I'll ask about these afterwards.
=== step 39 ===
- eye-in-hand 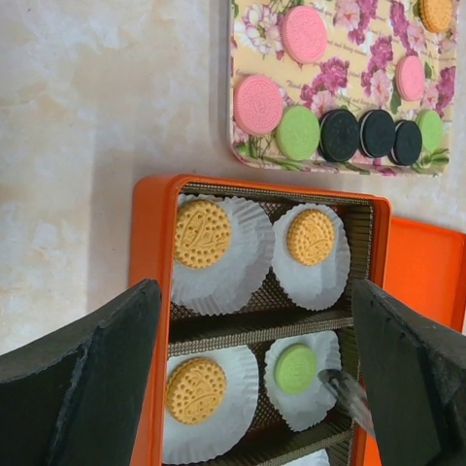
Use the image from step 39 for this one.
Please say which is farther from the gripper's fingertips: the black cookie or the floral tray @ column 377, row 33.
the floral tray

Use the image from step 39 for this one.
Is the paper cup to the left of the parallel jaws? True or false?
false

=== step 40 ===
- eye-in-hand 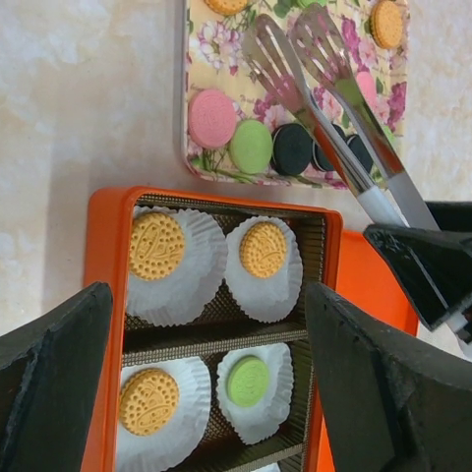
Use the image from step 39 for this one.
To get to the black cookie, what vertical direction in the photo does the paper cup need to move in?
up

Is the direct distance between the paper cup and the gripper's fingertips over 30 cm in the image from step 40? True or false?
false

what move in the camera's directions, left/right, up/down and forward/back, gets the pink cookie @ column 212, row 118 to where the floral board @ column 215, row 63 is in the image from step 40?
right by 0.2 cm, up by 4.5 cm and forward by 0.5 cm

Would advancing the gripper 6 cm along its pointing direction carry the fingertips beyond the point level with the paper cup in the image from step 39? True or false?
false

